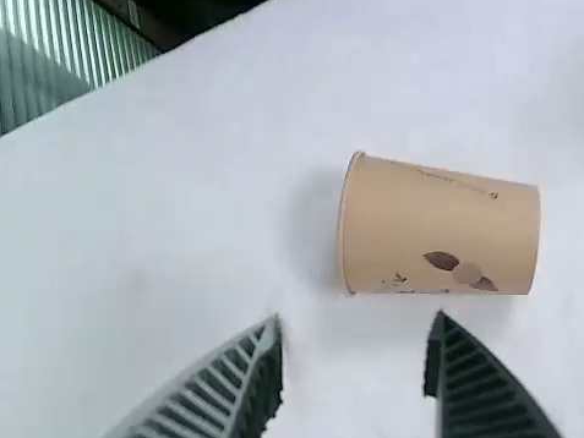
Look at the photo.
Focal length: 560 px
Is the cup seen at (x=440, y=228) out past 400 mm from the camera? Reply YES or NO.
NO

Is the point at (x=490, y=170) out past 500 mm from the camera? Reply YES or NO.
NO

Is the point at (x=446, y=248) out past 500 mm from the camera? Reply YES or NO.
NO

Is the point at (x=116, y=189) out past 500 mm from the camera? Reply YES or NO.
NO

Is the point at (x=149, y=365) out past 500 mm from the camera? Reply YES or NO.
NO

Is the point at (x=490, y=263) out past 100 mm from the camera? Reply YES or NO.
YES

